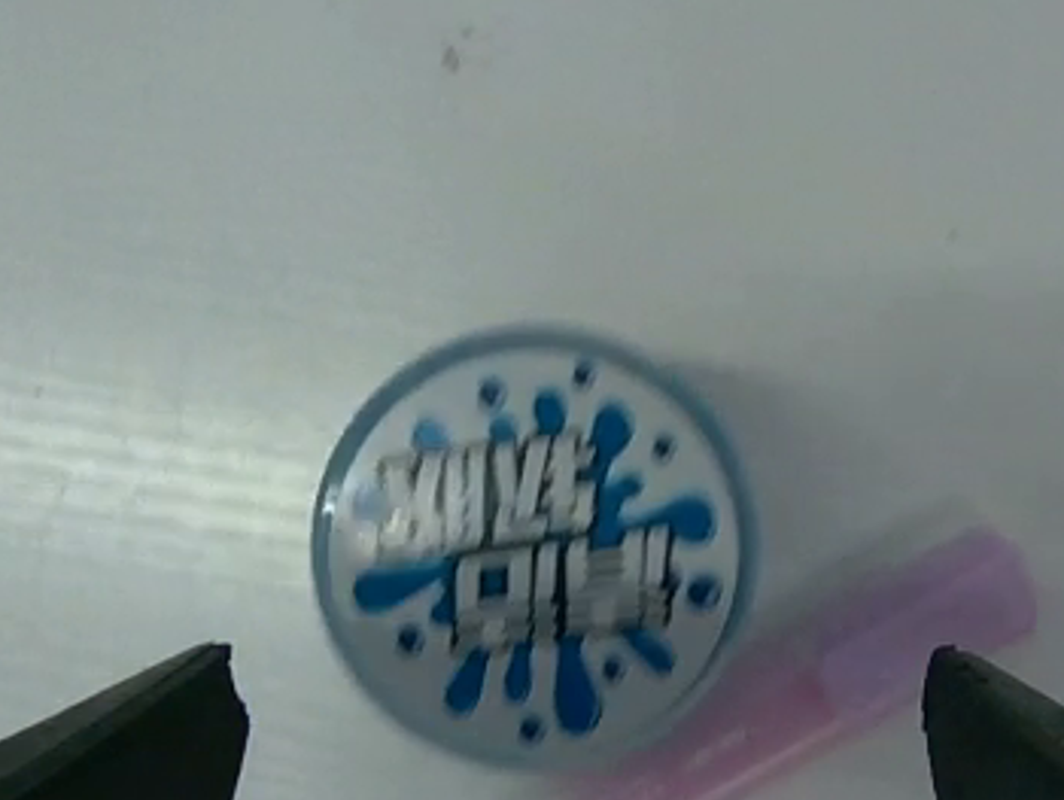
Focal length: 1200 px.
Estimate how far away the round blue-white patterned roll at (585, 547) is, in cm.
17.0
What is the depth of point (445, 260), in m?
0.23
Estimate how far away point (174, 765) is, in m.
0.13
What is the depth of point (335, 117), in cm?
23.2
